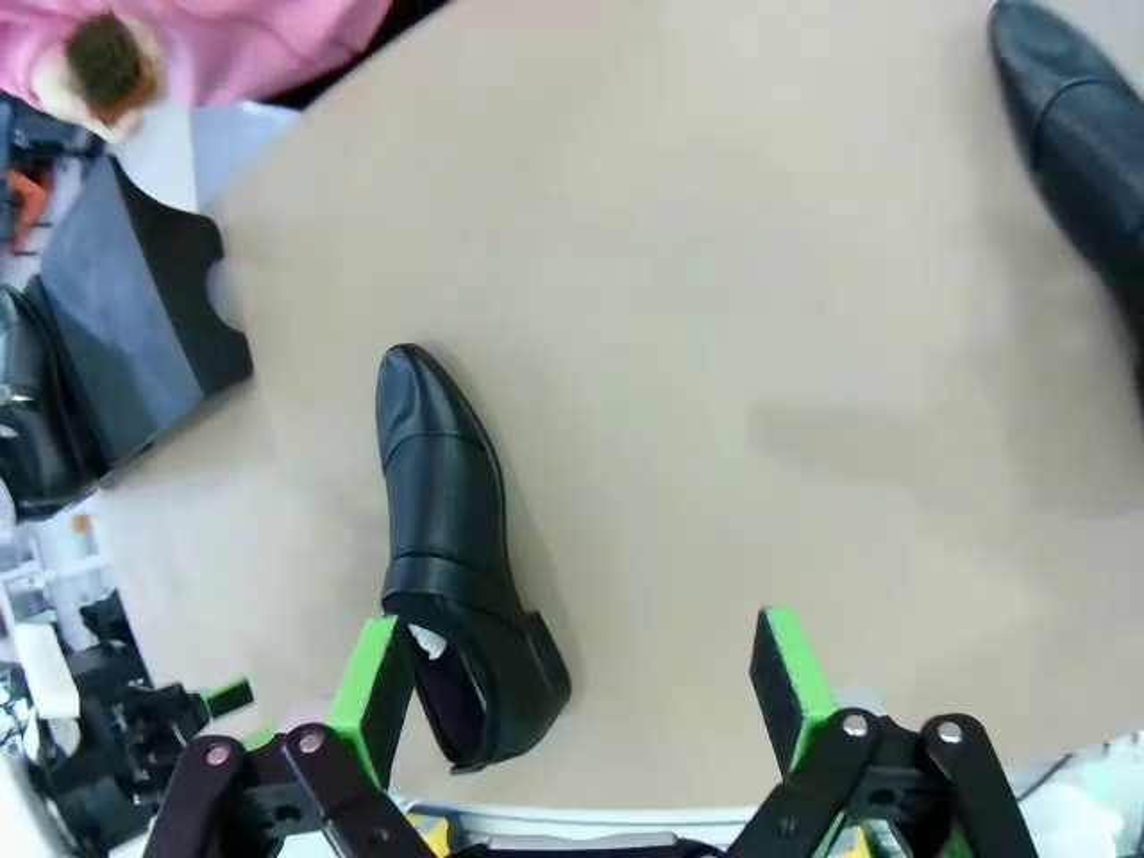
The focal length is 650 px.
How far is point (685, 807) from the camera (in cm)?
40.2
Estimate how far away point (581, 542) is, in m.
0.405
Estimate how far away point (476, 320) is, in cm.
41.5
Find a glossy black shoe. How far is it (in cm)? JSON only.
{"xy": [494, 692], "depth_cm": 35.1}
